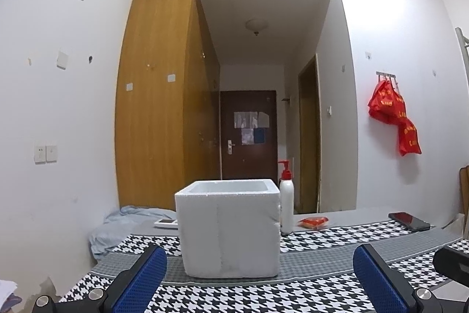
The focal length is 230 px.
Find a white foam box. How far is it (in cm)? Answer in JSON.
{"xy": [230, 229], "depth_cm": 37.0}
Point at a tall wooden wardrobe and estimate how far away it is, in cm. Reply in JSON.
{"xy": [163, 90], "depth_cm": 147.4}
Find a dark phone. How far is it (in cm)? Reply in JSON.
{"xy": [409, 222], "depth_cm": 57.7}
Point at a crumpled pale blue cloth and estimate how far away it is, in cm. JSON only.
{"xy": [122, 223], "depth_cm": 129.7}
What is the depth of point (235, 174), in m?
4.14
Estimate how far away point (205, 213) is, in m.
0.36
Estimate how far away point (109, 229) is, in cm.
118.6
